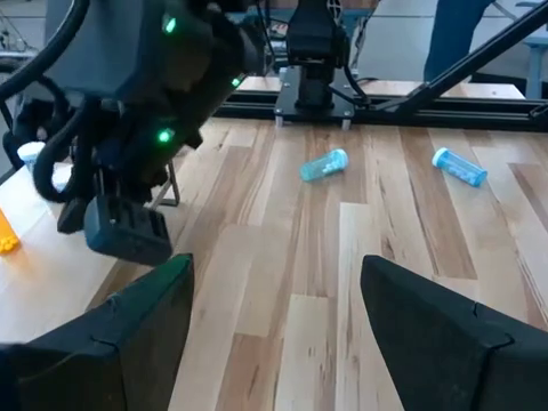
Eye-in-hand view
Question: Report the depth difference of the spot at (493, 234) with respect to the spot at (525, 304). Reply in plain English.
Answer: Around 7.0 cm deeper.

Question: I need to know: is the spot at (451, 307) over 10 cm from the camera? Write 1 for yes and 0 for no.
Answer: 0

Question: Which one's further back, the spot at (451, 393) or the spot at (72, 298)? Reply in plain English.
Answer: The spot at (72, 298) lies farther out.

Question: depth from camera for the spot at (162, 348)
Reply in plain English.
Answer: The spot at (162, 348) sits about 7.6 cm away.

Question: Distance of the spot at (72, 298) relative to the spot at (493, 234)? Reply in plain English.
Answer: I'd say 42.1 cm.

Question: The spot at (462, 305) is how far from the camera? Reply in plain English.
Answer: 7.7 cm or so.

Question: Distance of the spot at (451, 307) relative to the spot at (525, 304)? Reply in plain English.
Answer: Roughly 33.4 cm in a straight line.

